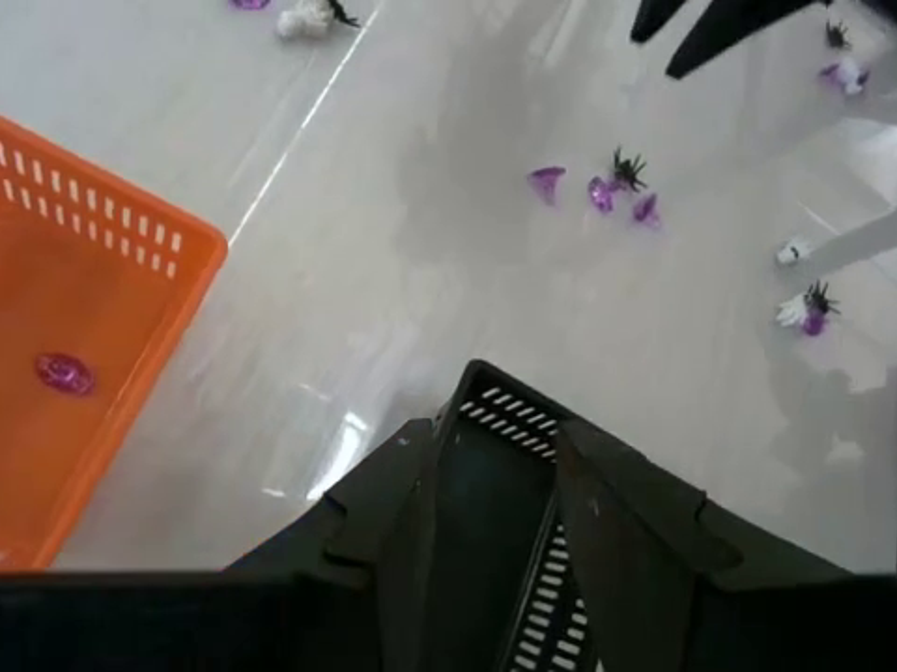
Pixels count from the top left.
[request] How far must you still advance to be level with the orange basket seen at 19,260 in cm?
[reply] 16.0cm.
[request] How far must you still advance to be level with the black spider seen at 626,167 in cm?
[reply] 34.2cm.
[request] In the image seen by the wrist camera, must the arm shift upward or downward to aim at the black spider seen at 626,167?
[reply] Up.
